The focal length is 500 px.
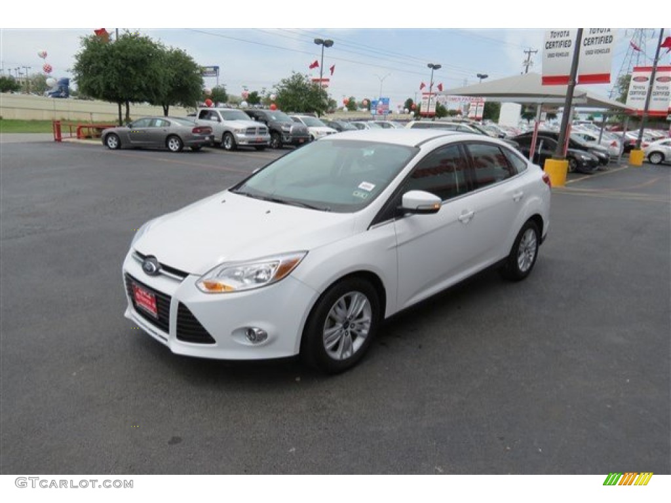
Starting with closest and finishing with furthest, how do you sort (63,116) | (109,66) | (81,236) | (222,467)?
(222,467) → (81,236) → (109,66) → (63,116)

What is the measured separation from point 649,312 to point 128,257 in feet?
15.6

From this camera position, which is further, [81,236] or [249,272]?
[81,236]

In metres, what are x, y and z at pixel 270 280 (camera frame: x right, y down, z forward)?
(-0.39, 0.18, 3.01)

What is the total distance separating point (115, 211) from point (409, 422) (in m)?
7.14

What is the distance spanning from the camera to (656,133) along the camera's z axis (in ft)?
160

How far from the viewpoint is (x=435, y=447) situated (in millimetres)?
2771

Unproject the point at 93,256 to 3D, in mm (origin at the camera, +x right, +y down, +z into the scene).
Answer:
(-2925, 59, 6020)

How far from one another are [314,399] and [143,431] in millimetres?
1028

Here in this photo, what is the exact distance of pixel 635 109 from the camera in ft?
84.8

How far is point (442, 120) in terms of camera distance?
80.4 feet

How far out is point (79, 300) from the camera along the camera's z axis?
469cm

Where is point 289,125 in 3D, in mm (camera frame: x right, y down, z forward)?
(-2225, -6075, 24000)

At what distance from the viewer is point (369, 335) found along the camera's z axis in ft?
11.8

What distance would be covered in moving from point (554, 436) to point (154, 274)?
8.73 feet

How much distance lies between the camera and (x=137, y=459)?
264 centimetres

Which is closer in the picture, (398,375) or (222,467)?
(222,467)

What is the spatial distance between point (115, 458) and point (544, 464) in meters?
2.29

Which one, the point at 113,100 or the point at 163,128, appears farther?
the point at 113,100

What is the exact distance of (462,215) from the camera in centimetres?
420

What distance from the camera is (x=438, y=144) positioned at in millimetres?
4195

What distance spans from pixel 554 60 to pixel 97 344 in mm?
15064

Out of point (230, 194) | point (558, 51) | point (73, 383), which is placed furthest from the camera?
point (558, 51)
